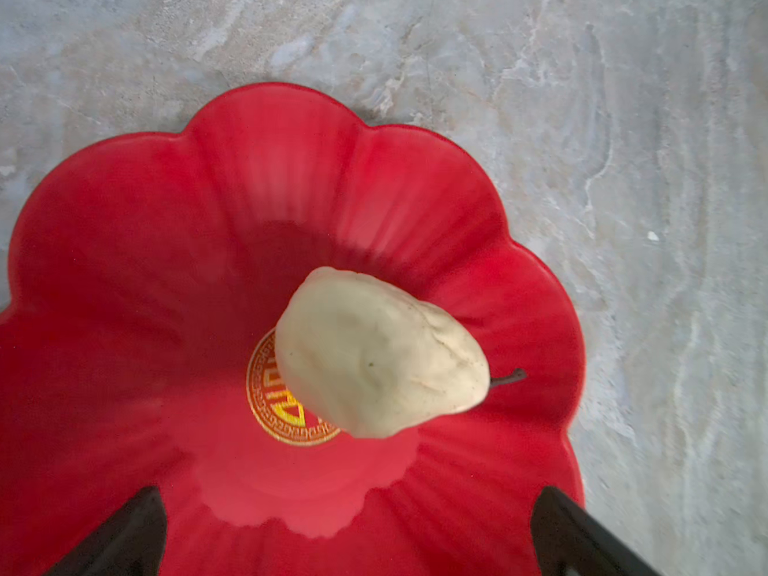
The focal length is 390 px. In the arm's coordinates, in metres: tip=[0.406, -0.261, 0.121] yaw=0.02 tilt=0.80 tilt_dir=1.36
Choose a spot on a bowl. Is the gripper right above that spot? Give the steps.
Bowl: at (101, 284)
Where the gripper would land: (295, 459)
Error right in the picture ≈ -0.088 m
Error up in the picture ≈ 0.070 m
Picture right, in the arm's axes = (cos(yaw), sin(yaw)) = (cos(0.02), sin(0.02)) = (1.000, 0.020)
Picture up, in the arm's axes = (-sin(yaw), cos(yaw)) = (-0.020, 1.000)
Move = error right × picture right + error up × picture up = -0.088 × (1.000, 0.020) + 0.070 × (-0.020, 1.000) = (-0.089, 0.068) m
Target = tip + move = (0.406, -0.261) + (-0.089, 0.068) = (0.317, -0.193) m
Distance to move = √((-0.089)² + 0.068²) = 0.112 m
Lined up (within 0.02 m)? 0.112 ≥ 0.02, so no
